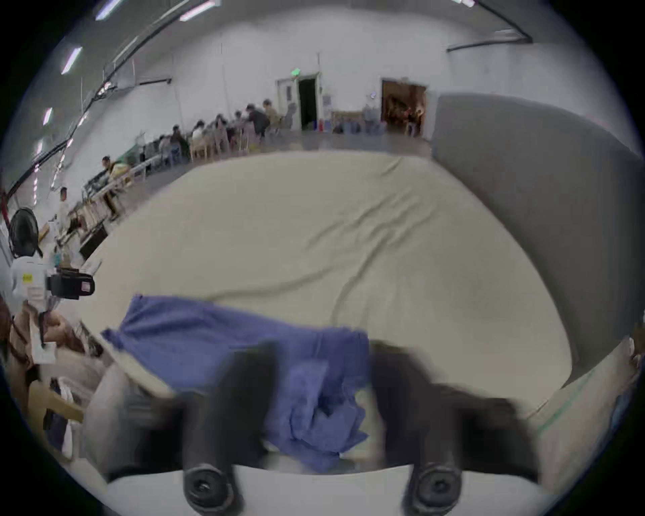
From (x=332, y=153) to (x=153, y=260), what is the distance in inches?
45.43

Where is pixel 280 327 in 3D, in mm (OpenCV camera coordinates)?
(-59, 96, 252)

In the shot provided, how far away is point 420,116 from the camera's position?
5.275m

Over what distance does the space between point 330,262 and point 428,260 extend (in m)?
0.232

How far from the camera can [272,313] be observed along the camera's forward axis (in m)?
0.331

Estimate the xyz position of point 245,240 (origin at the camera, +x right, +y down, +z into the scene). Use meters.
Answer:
(-0.212, -0.050, 0.496)

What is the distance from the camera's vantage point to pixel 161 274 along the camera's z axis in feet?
1.341

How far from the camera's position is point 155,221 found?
65.9 cm

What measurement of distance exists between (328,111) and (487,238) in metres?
6.709

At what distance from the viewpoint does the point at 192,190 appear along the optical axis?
2.891 feet

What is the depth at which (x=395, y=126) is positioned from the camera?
19.405 feet

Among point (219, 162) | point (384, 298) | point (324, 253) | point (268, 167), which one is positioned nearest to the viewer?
point (384, 298)

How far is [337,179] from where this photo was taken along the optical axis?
2.555 feet

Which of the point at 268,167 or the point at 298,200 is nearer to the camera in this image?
the point at 298,200

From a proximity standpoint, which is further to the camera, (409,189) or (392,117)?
(392,117)

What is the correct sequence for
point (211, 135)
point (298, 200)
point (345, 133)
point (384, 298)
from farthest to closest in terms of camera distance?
point (345, 133) → point (211, 135) → point (298, 200) → point (384, 298)

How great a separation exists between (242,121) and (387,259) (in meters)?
5.308

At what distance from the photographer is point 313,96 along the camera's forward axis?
501.9 cm

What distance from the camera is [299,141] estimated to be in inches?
175.60

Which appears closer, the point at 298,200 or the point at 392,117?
the point at 298,200

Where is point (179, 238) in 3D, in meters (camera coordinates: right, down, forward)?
(-0.488, -0.069, 0.533)

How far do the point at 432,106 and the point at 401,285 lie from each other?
697.7 centimetres

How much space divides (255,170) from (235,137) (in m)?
5.113
